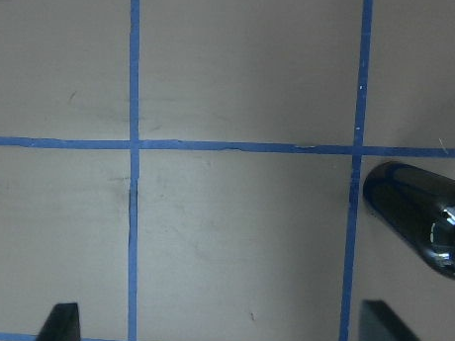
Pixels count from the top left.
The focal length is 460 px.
[INFO] axial distance tip to the bottle at (442, 215): 17.6 cm
[INFO] side shift to align with the bottle at (442, 215): right: 18.1 cm
